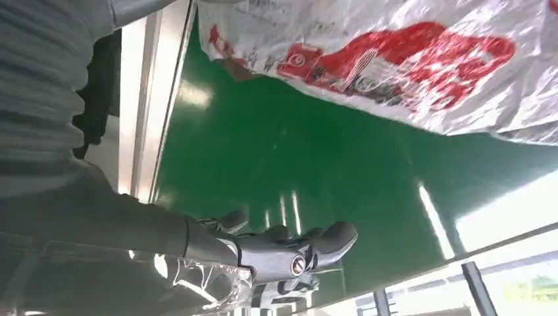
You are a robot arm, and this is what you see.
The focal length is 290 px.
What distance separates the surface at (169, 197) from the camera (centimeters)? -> It's about 41.3cm away.
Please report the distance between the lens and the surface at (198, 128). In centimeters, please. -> 30.0cm or so.
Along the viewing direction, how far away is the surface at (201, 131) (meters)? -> About 0.305m.
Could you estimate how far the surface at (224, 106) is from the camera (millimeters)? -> Approximately 276mm.
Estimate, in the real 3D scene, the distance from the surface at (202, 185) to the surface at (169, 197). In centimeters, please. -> My estimate is 6.2cm.
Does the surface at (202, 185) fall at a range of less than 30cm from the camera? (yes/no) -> no
